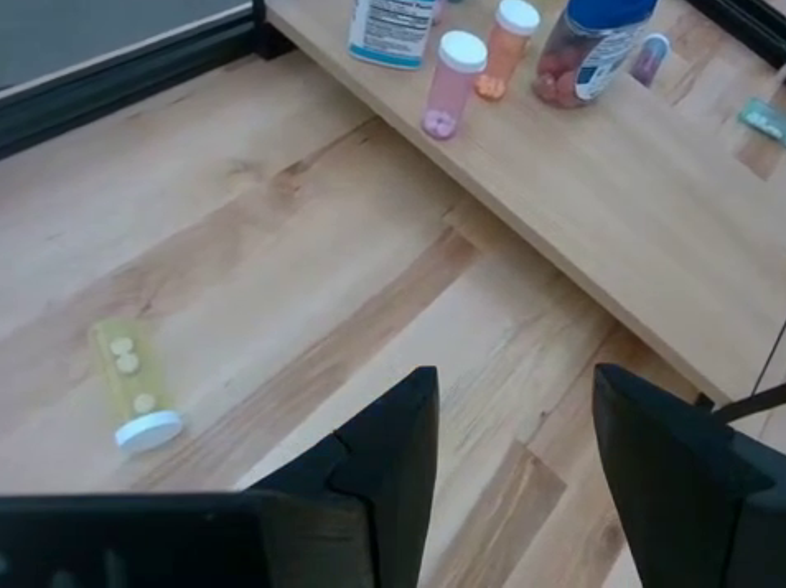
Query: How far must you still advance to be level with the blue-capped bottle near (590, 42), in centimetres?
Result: The blue-capped bottle near (590, 42) is 27.6 centimetres ahead.
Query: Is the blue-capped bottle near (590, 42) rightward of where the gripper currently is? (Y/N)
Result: Y.
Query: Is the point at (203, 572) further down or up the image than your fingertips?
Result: The point at (203, 572) is further down in the image.
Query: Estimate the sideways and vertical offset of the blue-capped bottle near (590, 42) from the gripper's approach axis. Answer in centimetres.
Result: The gripper should go 6.8 centimetres to the right and 9.2 centimetres up.
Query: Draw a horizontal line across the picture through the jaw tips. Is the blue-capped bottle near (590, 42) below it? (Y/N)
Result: N.
